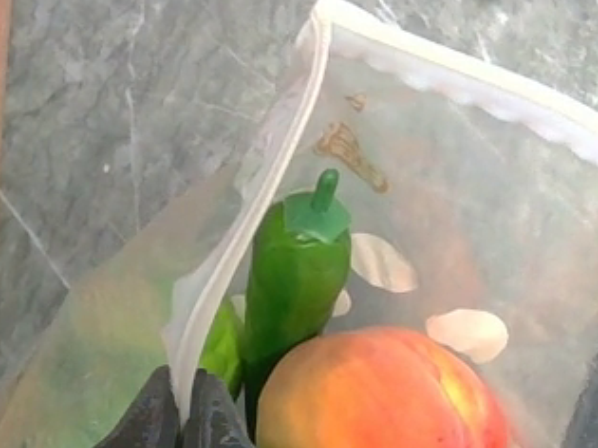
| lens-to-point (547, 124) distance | 185 mm |
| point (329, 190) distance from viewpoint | 232 mm |
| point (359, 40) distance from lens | 169 mm |
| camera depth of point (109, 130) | 405 mm |
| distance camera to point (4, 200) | 379 mm |
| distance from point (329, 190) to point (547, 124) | 67 mm |
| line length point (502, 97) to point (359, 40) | 35 mm |
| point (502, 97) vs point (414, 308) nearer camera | Point (502, 97) |
